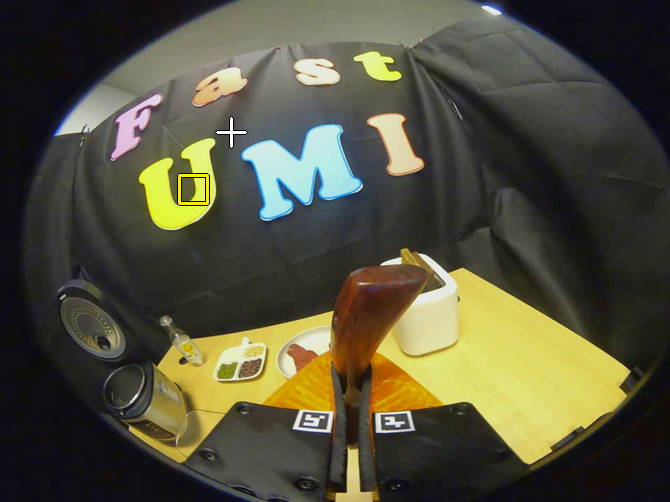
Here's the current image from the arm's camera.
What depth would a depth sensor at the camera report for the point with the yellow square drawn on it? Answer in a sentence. I'd estimate 642 millimeters.
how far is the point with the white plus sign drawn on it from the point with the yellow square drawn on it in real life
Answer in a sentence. They're about 263 millimeters apart.
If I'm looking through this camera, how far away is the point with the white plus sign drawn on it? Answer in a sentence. It's about 633 millimeters away.
